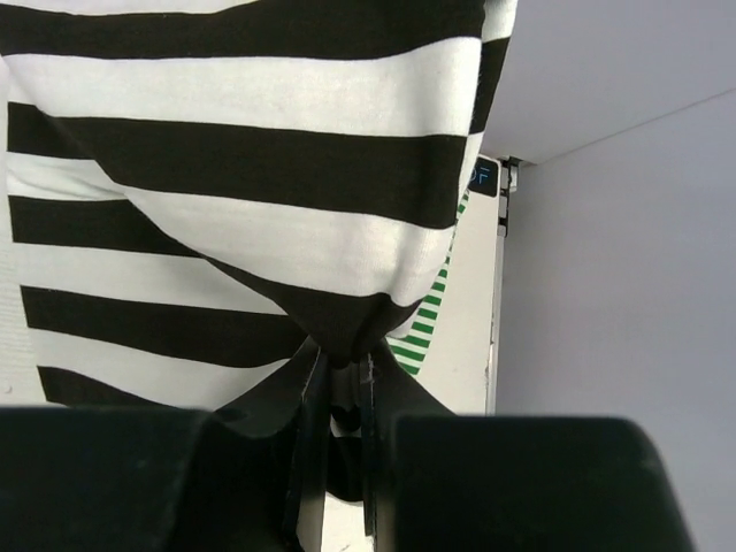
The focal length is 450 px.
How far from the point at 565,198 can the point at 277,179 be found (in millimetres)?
338

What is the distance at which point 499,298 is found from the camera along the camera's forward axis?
43.0 cm

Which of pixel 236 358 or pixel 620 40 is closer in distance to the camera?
pixel 236 358

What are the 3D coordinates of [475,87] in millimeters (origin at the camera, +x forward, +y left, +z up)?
(134, -32, 58)

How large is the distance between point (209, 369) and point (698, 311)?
305mm

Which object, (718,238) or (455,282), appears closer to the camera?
(718,238)

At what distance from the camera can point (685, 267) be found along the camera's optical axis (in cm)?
30.5

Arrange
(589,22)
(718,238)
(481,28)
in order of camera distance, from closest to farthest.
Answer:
(481,28) → (589,22) → (718,238)

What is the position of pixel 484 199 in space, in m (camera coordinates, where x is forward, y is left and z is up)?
(0.413, -0.107, 0.077)

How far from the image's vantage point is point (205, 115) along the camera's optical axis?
0.142 m

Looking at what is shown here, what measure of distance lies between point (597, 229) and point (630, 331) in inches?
3.50

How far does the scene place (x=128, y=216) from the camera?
0.591 ft

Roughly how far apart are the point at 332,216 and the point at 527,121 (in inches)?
11.25

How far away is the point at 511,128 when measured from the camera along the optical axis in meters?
0.381

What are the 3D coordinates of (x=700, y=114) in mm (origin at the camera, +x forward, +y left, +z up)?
(308, -230, 116)

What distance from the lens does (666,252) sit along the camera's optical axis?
0.318 meters

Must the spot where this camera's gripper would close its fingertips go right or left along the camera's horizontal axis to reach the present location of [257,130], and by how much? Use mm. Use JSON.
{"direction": "left", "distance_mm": 28}

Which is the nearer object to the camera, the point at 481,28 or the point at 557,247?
the point at 481,28

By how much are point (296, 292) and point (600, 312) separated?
30.2 centimetres

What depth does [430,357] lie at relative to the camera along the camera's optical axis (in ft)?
1.245

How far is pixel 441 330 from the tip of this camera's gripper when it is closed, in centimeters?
24.7

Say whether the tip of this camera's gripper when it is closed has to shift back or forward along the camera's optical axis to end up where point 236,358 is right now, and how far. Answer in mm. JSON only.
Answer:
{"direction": "forward", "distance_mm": 25}

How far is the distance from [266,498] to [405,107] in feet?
0.374

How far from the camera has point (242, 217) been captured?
145mm

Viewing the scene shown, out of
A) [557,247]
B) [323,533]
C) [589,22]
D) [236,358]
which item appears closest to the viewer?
[236,358]

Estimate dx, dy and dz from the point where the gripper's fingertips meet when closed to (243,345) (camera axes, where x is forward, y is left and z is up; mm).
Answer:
(24, 42, -8)

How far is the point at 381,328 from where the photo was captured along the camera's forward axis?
131 millimetres
